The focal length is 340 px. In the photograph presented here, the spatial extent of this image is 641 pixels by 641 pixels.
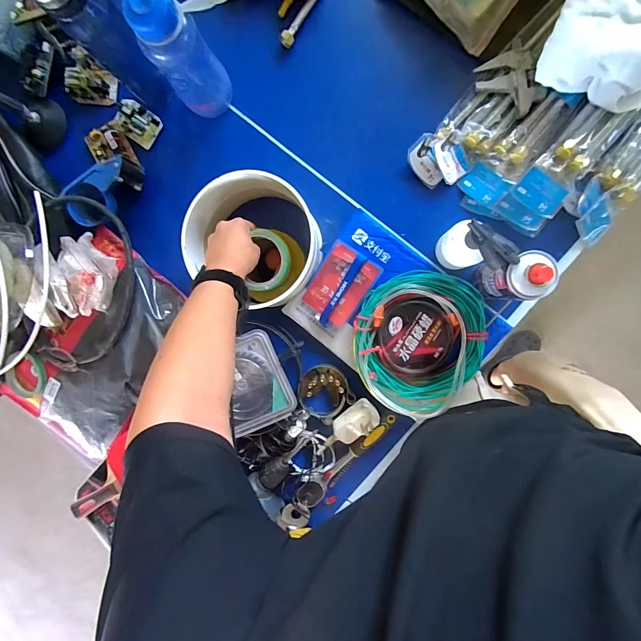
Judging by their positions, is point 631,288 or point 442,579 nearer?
point 442,579

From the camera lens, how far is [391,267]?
1.867 feet

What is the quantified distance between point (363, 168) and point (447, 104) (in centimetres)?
16.4

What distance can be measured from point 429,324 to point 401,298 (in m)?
0.064

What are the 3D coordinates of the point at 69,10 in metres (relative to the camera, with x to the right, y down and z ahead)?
(-0.335, -0.414, 0.448)

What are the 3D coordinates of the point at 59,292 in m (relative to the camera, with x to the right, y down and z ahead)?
(-0.447, -0.049, 0.575)

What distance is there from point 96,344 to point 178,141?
414mm

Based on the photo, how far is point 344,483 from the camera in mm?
642

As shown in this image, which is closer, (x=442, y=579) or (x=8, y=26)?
(x=442, y=579)

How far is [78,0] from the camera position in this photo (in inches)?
17.51

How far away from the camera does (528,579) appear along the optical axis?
20.8 cm

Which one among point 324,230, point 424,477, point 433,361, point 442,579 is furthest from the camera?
point 324,230

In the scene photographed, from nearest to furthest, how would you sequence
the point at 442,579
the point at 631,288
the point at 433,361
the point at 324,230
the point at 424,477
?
the point at 442,579 → the point at 424,477 → the point at 433,361 → the point at 324,230 → the point at 631,288

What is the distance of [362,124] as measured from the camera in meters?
0.600

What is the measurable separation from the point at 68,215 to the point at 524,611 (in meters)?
0.827

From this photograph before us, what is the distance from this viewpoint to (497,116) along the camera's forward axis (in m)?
0.547

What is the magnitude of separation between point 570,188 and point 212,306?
22.38 inches

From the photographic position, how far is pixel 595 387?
0.584 metres

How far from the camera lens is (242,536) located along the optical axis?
23.8 cm

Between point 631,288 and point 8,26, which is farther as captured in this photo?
point 631,288

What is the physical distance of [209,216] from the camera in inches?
21.14

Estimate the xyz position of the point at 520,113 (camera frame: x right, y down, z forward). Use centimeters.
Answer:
(31.4, -32.6, 52.6)

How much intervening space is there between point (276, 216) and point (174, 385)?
1.256 ft
